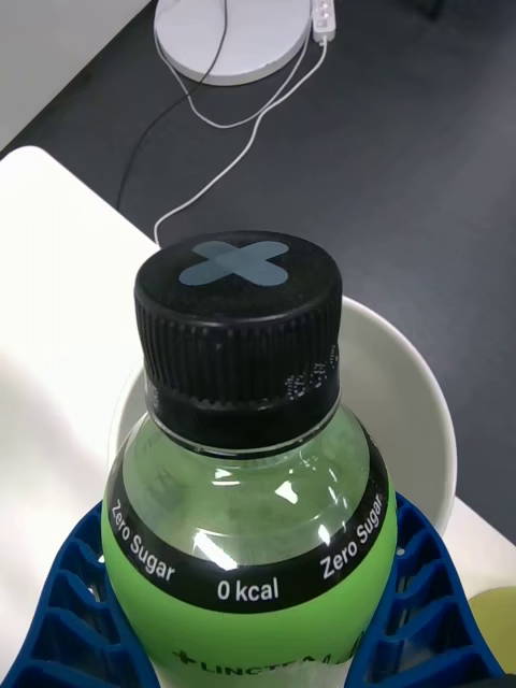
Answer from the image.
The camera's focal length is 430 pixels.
| the point at 65,423 depth | 50.3 centimetres |
| far object the point at 400,411 vs the point at 40,414 | the point at 40,414 |
| sensor-to-point at 77,256 distance | 55.2 centimetres |
| the point at 459,114 / the point at 65,423 distance | 150.4 centimetres |
| camera range to the point at 134,119 | 149.0 centimetres |
